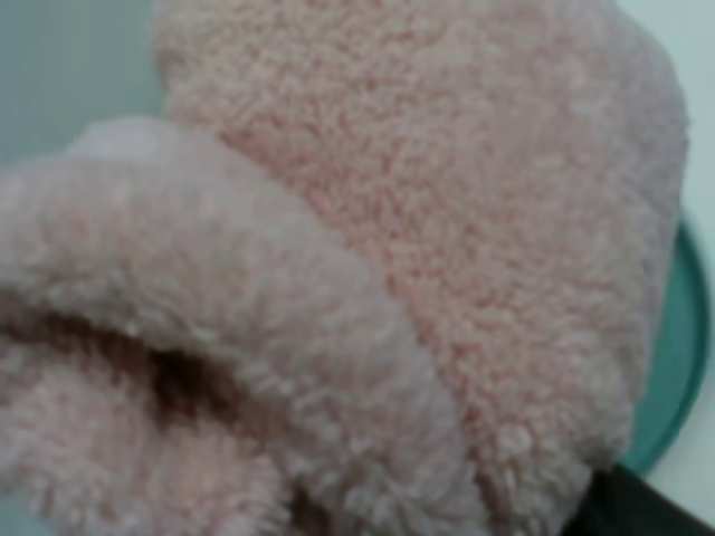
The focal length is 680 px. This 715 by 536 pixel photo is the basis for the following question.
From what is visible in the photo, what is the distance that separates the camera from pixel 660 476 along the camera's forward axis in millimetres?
346

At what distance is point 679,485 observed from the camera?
0.34 m

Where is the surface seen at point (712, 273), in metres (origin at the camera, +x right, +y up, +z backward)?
(0.191, -0.005, -0.369)

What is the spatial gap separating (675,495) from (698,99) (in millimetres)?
227

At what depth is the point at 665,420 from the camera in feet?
1.16

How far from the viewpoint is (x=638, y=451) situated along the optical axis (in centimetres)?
35.4

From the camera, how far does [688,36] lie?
423 millimetres

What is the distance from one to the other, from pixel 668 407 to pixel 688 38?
228 mm

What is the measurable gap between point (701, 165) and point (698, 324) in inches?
3.70

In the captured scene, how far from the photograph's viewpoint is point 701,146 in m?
0.40

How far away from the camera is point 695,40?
42.0 centimetres

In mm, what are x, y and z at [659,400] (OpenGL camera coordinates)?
(158, -71, -358)

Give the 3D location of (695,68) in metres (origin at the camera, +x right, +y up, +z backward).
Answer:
(0.205, 0.118, -0.414)

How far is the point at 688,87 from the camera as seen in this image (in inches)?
16.20

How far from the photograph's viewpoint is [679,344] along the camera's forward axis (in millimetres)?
362
